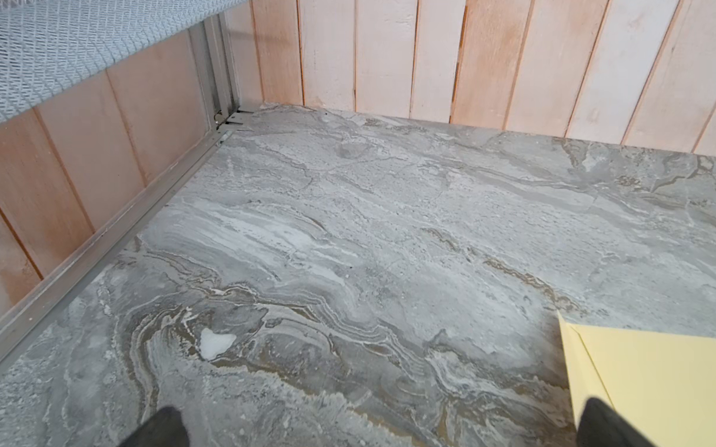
Operator: How far does the spot at pixel (315, 302) lie from the point of view of this shot (centimetres)? Round it.
Robot: 26 centimeters
Operator: From the viewpoint of this shot, is the spot at pixel (590, 215) under 70 centimeters away?
Robot: Yes
Operator: Please verify whether the lens is less than 40 centimeters from the spot at pixel (167, 253).
Robot: Yes
Operator: Checking: how far is the spot at pixel (158, 311) from my camera right now (centimetres)? Round it.
Robot: 26 centimeters
Operator: Depth reading at the spot at pixel (385, 182) (centimetres)? Round it.
Robot: 36 centimeters
Operator: Which object has the greater depth, the spot at pixel (15, 174) or the spot at pixel (533, 79)?
Robot: The spot at pixel (533, 79)
